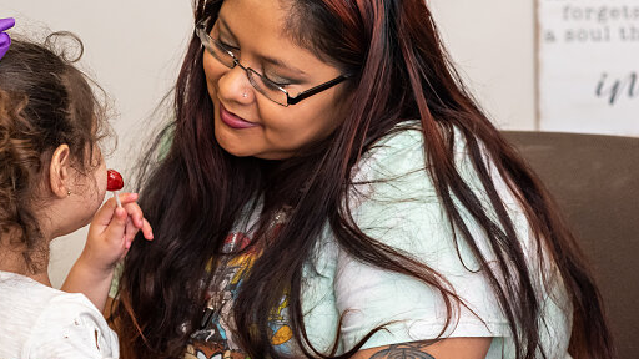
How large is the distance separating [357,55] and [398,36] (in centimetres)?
6

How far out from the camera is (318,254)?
4.92ft

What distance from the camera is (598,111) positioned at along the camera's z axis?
2621 mm

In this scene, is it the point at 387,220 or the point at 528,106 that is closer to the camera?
the point at 387,220

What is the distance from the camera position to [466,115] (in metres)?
1.58

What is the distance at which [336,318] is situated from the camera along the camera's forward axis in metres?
1.48

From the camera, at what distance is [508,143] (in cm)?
160

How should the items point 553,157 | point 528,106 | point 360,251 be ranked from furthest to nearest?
1. point 528,106
2. point 553,157
3. point 360,251

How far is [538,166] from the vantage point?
1.87 m

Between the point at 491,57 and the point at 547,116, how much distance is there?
0.56 feet

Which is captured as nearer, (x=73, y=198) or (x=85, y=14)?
(x=73, y=198)

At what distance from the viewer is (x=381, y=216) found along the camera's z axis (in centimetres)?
145

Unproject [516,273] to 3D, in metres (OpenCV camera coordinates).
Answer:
(0.23, 0.11, 1.44)

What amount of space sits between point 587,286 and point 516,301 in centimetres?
18

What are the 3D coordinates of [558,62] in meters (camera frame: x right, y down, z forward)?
(0.50, -0.25, 2.61)

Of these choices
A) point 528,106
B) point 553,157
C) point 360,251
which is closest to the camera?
point 360,251

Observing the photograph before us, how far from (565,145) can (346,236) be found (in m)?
0.57

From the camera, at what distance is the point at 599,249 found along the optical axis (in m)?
1.77

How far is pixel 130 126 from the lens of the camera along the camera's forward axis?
8.60 feet

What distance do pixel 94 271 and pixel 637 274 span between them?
2.43ft

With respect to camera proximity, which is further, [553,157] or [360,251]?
[553,157]

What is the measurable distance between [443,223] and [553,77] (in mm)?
1263

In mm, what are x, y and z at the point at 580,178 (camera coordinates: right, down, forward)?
(384, 0, 1828)
